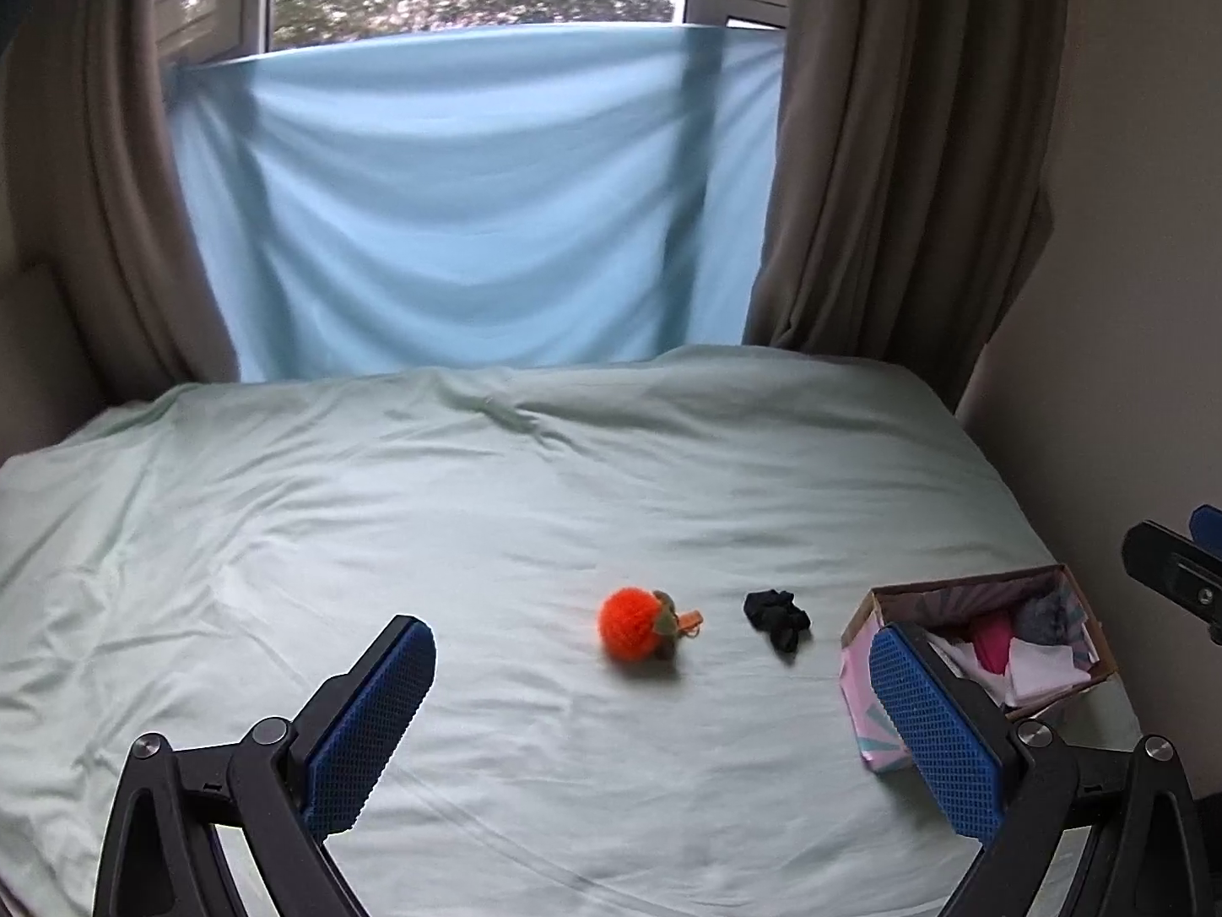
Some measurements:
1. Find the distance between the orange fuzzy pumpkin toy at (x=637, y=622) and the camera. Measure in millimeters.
501 mm
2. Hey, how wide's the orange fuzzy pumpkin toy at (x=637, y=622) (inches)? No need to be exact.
3 in
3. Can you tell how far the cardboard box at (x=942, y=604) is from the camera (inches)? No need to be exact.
20 in
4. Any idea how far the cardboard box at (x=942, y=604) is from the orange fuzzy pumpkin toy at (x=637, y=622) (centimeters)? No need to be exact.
34 cm
